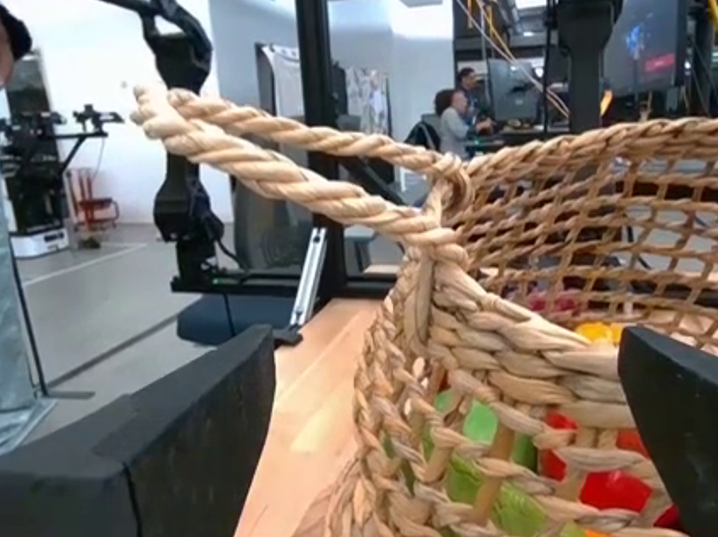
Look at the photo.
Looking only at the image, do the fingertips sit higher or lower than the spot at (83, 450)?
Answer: higher
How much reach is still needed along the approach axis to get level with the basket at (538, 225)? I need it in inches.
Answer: 11
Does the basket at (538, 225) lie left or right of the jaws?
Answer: right
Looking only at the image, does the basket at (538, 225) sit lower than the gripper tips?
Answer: no
